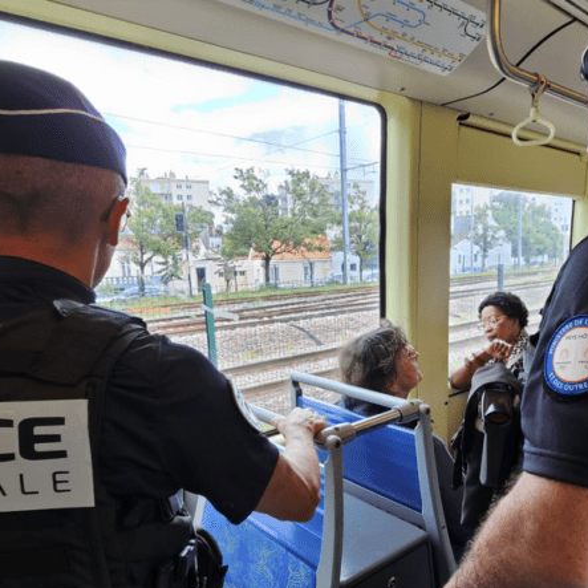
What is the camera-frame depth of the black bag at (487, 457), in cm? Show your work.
Edges: (481, 367), (478, 526)
Real size across the view ≈ 38.5 cm
Size in the image = √((481 − 478)² + (526 − 367)²) = 159 px
Focal length ≈ 490 px
Distance from the camera = focal length × real size / size in the image = 490 × 38.5 / 159 = 118.6 cm
